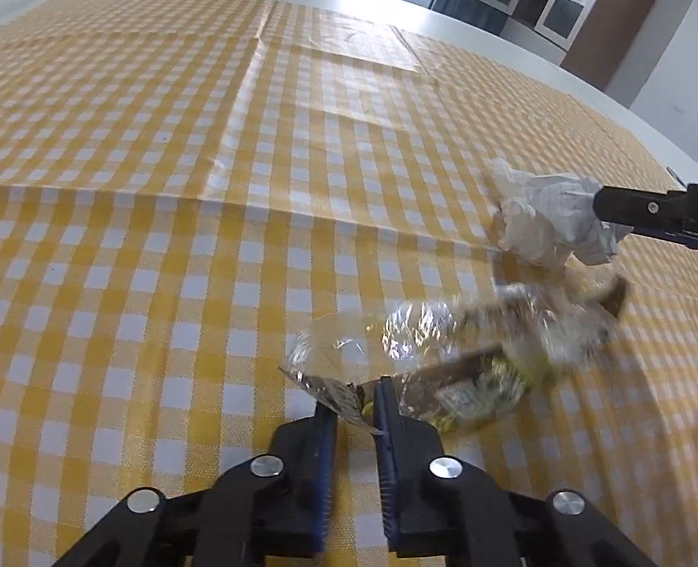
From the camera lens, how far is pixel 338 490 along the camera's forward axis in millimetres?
115

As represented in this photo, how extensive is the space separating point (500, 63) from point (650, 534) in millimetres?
684

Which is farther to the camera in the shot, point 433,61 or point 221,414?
point 433,61

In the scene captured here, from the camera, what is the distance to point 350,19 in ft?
1.612

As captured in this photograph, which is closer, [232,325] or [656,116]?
[232,325]

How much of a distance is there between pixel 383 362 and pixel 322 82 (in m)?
0.258

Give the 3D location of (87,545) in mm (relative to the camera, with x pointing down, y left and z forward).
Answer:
(46, 47, 49)

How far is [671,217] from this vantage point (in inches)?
5.86

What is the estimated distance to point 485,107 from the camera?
379 mm

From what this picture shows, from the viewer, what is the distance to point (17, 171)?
0.156m

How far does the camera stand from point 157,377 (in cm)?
12.1

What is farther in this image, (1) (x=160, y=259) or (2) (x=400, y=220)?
(2) (x=400, y=220)

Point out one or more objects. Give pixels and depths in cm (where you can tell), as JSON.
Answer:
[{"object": "clear foil wrapper", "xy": [453, 360]}, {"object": "yellow checked tablecloth", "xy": [89, 229], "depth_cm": 14.9}]

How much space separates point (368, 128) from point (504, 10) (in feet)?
9.447

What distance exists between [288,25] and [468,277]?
383 mm

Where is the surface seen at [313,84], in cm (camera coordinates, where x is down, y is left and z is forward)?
(-16.1, 2.9, 29.4)

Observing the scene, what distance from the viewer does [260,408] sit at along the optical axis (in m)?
0.125

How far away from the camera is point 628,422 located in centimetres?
16.4
